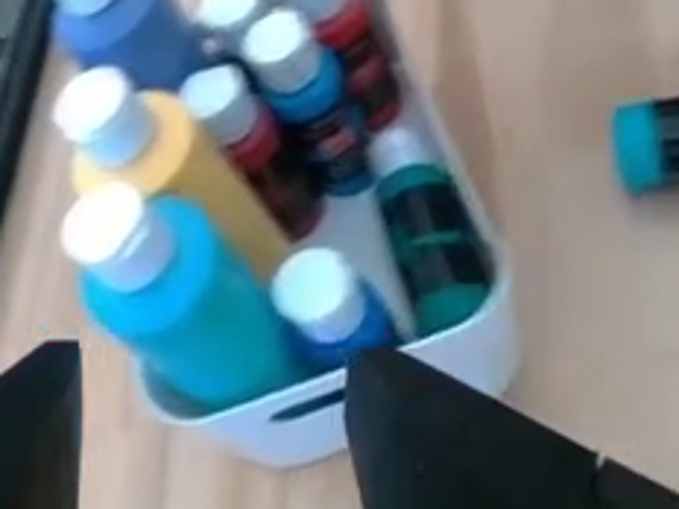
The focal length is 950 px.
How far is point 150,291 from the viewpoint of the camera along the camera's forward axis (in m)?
0.289

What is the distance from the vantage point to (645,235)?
40.8cm

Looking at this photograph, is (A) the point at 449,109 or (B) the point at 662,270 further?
(A) the point at 449,109

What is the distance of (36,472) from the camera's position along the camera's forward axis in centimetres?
7.7

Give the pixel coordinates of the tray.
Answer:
(317, 428)

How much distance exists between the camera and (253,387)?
1.097ft

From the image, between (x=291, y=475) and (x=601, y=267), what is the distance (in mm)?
150

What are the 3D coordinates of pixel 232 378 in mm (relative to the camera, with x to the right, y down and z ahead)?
(-38, 43, 327)

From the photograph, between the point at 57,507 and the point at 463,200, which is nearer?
the point at 57,507

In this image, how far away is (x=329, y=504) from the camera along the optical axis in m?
0.390

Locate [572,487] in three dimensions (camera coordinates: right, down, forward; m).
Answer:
(0.016, 0.017, 0.075)

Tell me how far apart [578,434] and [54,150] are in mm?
328

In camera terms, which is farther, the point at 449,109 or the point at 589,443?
the point at 449,109

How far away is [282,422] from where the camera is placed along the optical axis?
0.349m

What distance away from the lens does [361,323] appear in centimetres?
32.9

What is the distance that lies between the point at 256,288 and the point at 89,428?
16.4 cm

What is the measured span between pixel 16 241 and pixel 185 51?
194 mm

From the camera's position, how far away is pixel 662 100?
400 millimetres
